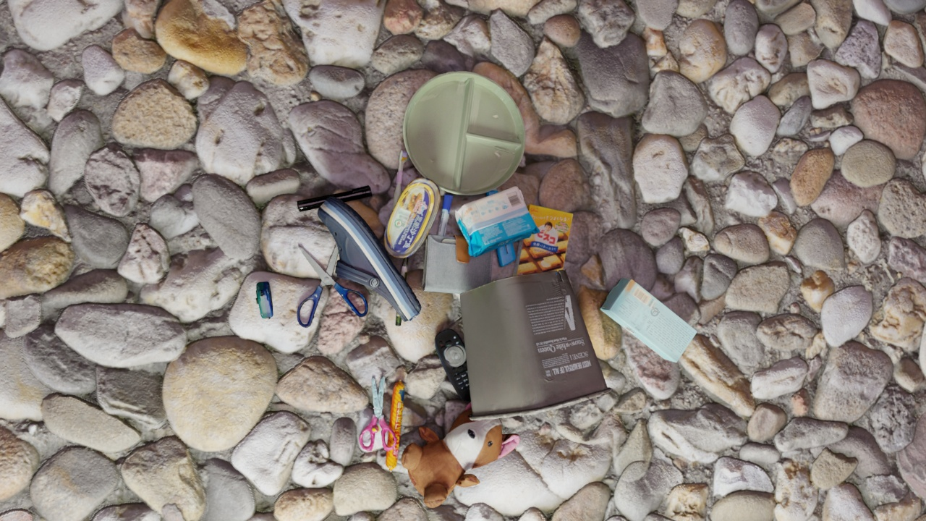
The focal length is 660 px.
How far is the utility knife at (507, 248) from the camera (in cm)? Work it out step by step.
Edges: (492, 190), (507, 265)
True size across the line of sight ≈ 14.3 cm
Size in the image = √((507 - 492)² + (265 - 190)²) = 76 px
Depth = focal length · true size / size in the image = 660 · 14.3 / 76 = 124.2 cm
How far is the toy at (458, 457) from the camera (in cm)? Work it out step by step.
Edges: (417, 492), (517, 435)
True size across the line of sight ≈ 20.1 cm
Size in the image = √((517 - 417)² + (492 - 435)²) = 115 px
Depth = focal length · true size / size in the image = 660 · 20.1 / 115 = 115.4 cm
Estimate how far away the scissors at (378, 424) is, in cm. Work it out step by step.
Edges: (373, 377), (379, 449)
True size across the line of sight ≈ 12.9 cm
Size in the image = √((379 - 373)² + (449 - 377)²) = 72 px
Depth = focal length · true size / size in the image = 660 · 12.9 / 72 = 118.2 cm
